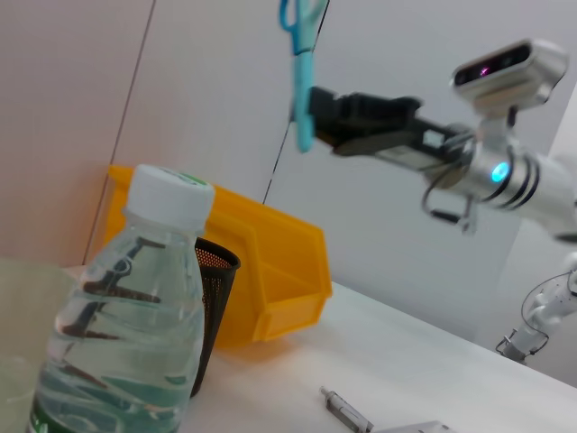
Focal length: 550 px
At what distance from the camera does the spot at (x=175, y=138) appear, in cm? The camera is 68.6cm from the spot at (x=175, y=138).
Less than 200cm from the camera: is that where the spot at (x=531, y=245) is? No.
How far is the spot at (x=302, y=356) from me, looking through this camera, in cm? Approximately 55.1cm.
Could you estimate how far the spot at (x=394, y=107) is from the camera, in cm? Depth: 42.5cm.
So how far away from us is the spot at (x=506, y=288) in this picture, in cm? Looks like 246.0cm.
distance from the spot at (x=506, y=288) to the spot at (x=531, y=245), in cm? I get 21.7cm.
